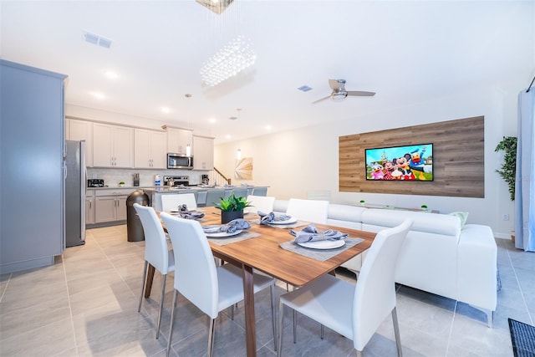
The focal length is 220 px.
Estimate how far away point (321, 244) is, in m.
1.276
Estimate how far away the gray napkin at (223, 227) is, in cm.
158.1
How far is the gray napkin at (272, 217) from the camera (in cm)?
192.3
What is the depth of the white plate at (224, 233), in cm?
146.8
